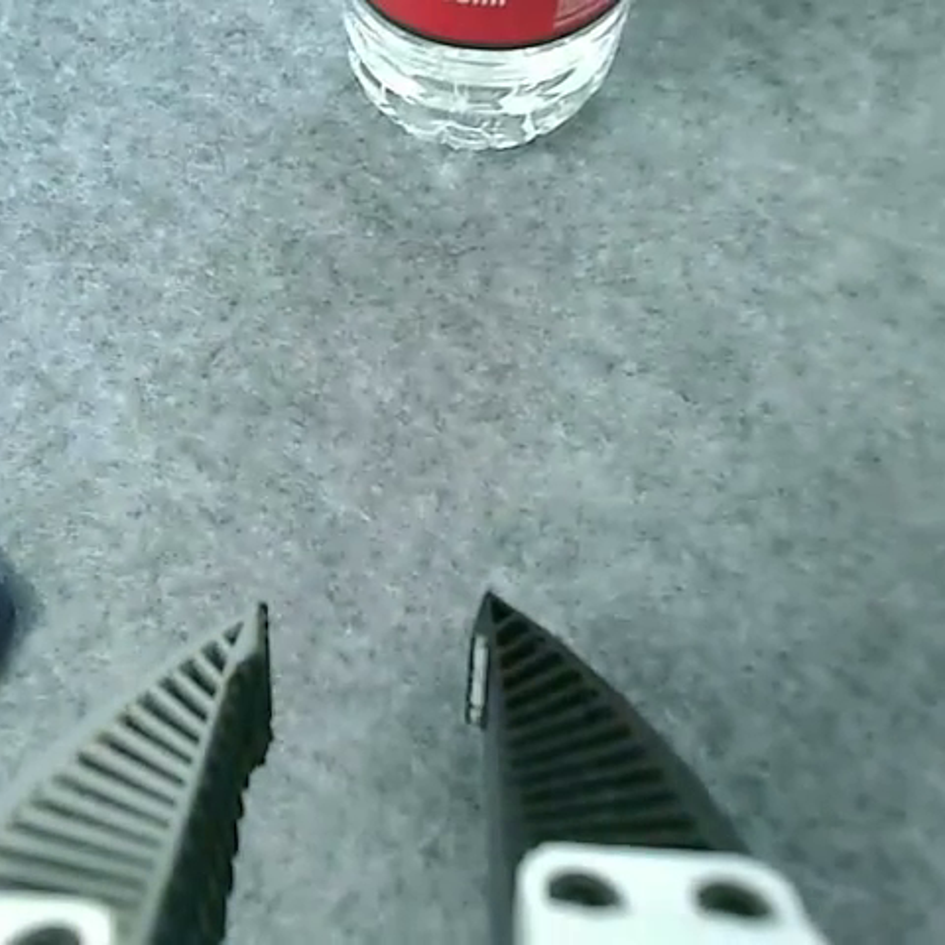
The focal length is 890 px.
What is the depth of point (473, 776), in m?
0.16
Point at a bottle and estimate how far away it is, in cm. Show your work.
Position in the image: (481, 60)
Edges: (355, 74), (605, 74)
Apparent size = 605 - 355 = 250 px
Real size: about 5.1 cm
Distance from the camera = focal length * real size / apparent size = 890 * 5.1 / 250 = 18.2 cm
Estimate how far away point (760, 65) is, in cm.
19.3
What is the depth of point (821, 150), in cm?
18.6
